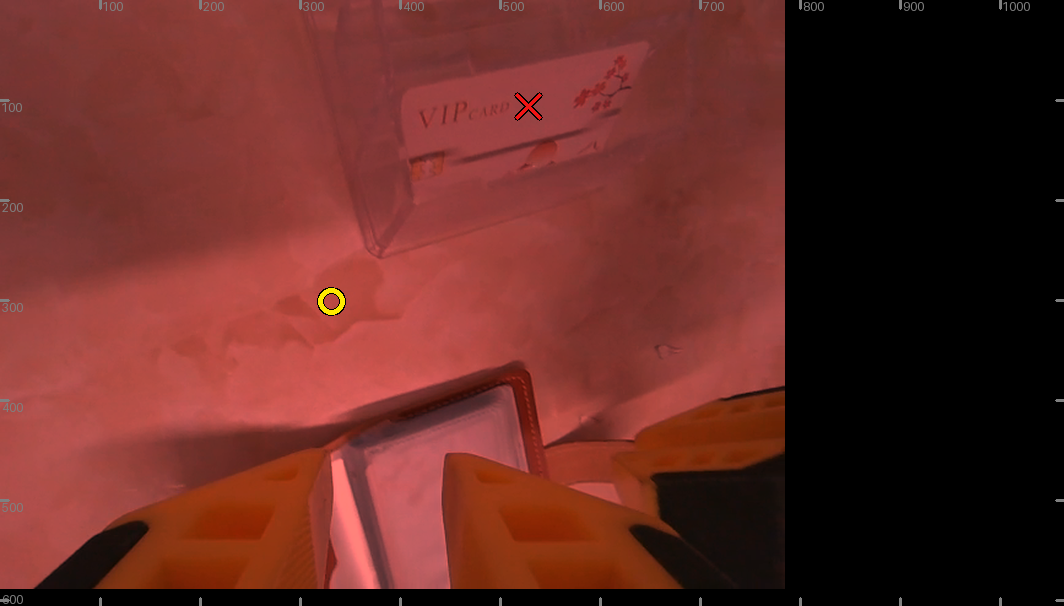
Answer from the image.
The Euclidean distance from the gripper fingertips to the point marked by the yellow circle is 0.090 meters.
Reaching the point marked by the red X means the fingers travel 0.042 meters to the right, 0.060 meters up and 0.089 meters forward.
